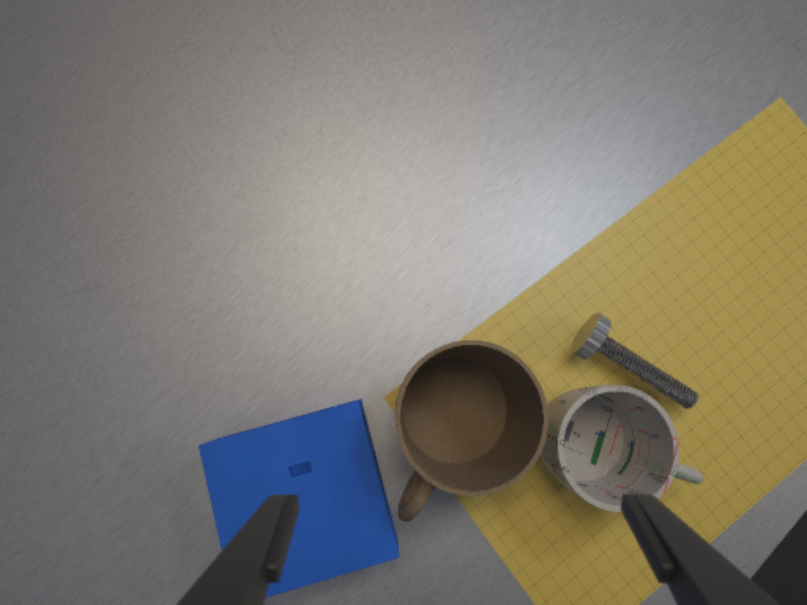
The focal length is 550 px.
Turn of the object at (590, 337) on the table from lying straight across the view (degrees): 33 degrees
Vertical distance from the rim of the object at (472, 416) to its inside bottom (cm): 8.5 cm
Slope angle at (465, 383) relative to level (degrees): 0 degrees
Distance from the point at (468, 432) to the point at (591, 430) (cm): 9.9 cm
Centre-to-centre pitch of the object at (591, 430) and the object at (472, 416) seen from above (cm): 10.4 cm
